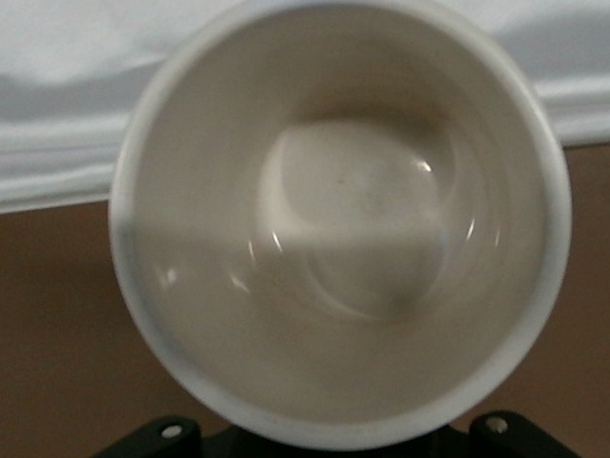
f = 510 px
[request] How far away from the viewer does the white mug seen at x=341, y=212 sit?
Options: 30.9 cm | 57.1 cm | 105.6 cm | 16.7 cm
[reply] 16.7 cm
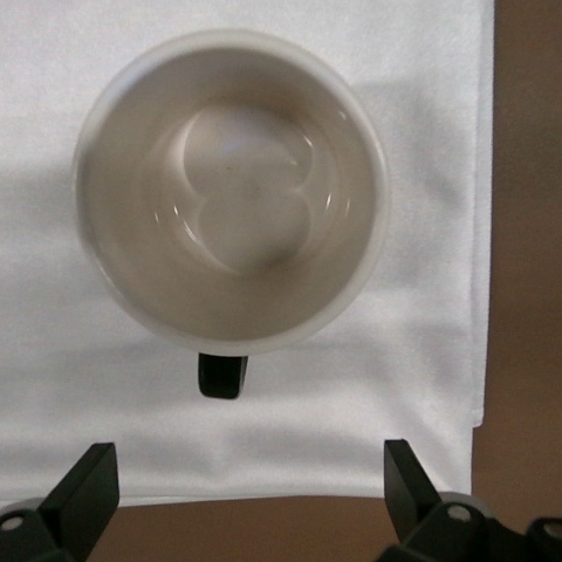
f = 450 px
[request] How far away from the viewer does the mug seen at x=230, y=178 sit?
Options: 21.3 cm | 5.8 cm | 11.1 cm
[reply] 21.3 cm
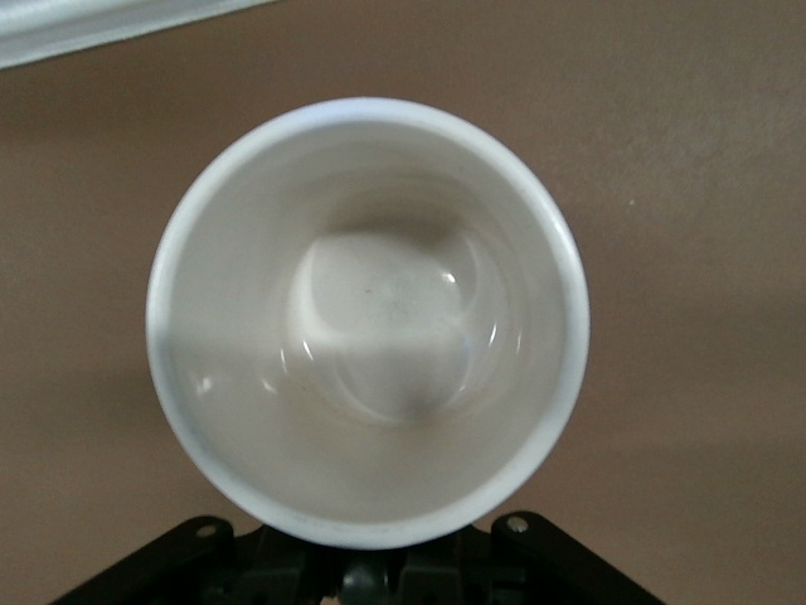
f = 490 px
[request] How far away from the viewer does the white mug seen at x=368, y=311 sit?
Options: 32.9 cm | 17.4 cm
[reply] 17.4 cm
